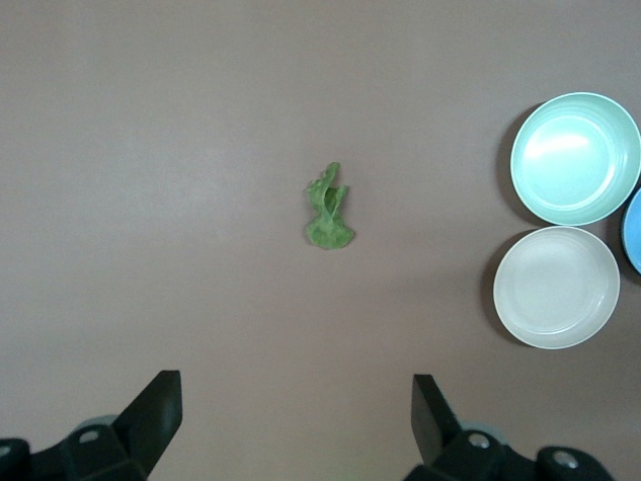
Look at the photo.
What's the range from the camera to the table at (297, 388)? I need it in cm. 65.6
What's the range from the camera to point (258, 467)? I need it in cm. 67.1
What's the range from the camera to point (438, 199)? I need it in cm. 62.1
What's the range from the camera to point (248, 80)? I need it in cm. 60.4
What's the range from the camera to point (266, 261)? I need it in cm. 63.4
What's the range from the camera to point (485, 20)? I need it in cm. 59.1
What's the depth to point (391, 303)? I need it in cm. 63.9
